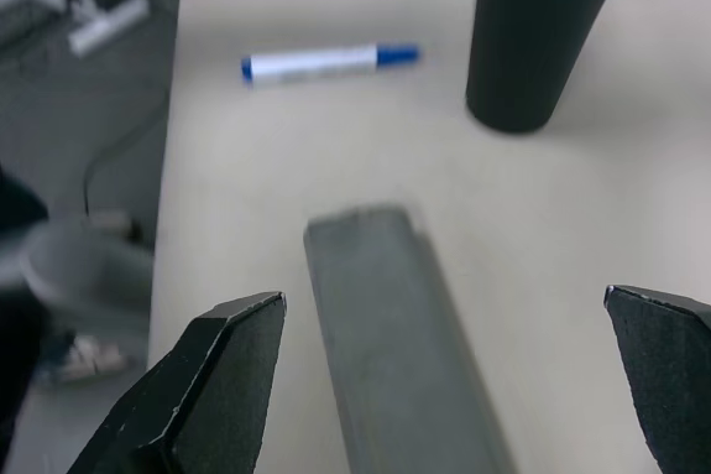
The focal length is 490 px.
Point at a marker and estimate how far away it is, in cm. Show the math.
Pixel: (359, 58)
Edge pixels: (241, 70), (418, 55)
Size in pixels = √((418 - 241)² + (70 - 55)²) = 178 px
Real size ≈ 12.9 cm
Distance from the camera = focal length · real size / size in pixels = 490 · 12.9 / 178 = 35.5 cm
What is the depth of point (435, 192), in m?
0.295
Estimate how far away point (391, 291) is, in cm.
24.1
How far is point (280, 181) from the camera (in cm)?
30.0
